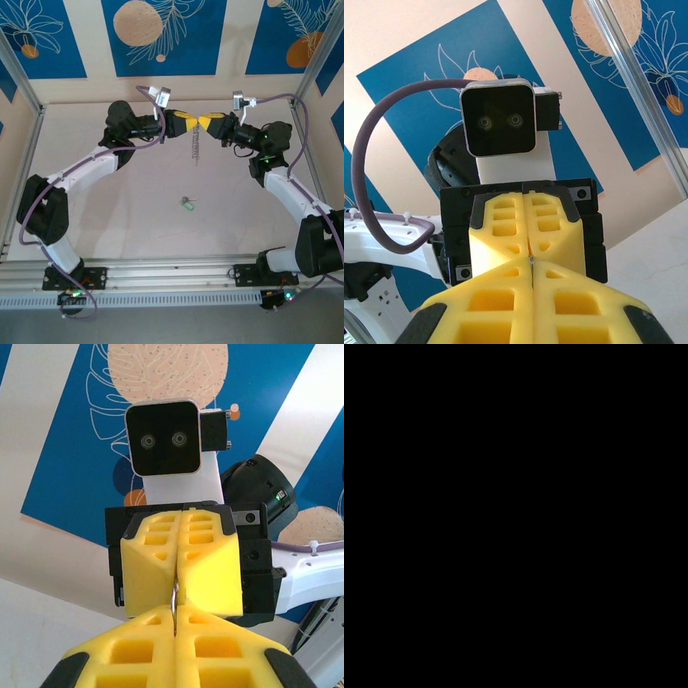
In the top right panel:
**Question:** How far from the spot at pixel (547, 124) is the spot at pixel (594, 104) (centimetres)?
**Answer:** A string stretched from the spot at pixel (594, 104) to the spot at pixel (547, 124) would measure 68.0 centimetres.

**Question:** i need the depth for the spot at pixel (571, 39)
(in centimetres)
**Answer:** Seen from the camera, the spot at pixel (571, 39) lies at a depth of 77.1 centimetres.

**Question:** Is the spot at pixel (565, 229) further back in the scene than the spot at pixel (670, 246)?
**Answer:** No

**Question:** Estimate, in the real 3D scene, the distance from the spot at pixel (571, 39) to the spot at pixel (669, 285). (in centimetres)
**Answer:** A string stretched from the spot at pixel (571, 39) to the spot at pixel (669, 285) would measure 65.5 centimetres.

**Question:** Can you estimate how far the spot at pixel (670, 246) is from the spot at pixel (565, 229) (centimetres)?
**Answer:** The spot at pixel (565, 229) and the spot at pixel (670, 246) sit about 65.1 centimetres from each other.

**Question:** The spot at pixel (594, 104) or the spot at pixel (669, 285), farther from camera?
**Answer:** Between the spot at pixel (594, 104) and the spot at pixel (669, 285), the more distant from the lens is the spot at pixel (594, 104).

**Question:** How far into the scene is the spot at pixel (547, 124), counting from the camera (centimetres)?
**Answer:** Relative to the camera, the spot at pixel (547, 124) sits at a depth of 17.0 centimetres.

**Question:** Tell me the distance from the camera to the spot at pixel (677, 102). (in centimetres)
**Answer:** The depth of the spot at pixel (677, 102) is 70.0 centimetres.

